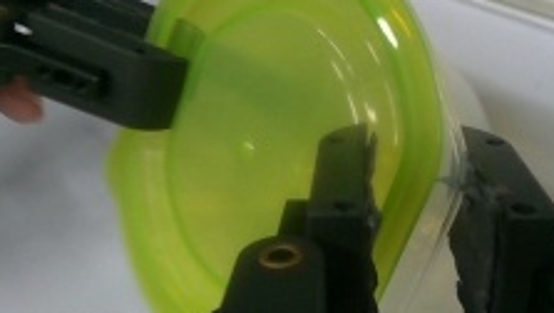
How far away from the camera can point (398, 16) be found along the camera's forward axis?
103mm

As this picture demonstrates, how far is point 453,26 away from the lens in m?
0.206

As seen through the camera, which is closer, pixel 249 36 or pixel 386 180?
pixel 386 180

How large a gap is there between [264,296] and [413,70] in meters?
0.055

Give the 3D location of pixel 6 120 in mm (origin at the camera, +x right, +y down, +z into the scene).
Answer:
(-141, -19, 308)

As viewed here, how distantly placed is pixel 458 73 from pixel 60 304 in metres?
0.177

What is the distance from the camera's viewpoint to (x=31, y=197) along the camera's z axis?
267 mm

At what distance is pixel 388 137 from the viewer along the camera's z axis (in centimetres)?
10.6

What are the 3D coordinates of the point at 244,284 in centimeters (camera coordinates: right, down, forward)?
(-0.4, 1.5, 6.6)

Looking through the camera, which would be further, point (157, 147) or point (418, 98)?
point (157, 147)

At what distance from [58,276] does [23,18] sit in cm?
11.9

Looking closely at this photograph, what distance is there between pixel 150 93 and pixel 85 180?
12.6cm

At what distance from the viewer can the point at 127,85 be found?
149mm

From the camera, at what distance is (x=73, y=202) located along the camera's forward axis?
0.828 feet

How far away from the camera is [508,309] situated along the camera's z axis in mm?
74

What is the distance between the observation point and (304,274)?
0.222 ft

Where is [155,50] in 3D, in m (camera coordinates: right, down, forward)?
(-0.030, -0.027, 0.144)

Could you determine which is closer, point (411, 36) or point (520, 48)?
point (411, 36)

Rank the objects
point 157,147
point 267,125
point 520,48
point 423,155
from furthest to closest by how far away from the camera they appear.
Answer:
point 520,48 > point 157,147 > point 267,125 > point 423,155

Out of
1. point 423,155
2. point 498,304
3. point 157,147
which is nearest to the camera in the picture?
point 498,304

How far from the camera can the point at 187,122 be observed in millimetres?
158

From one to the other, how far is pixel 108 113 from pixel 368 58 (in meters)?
0.077

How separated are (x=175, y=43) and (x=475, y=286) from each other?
11.1cm
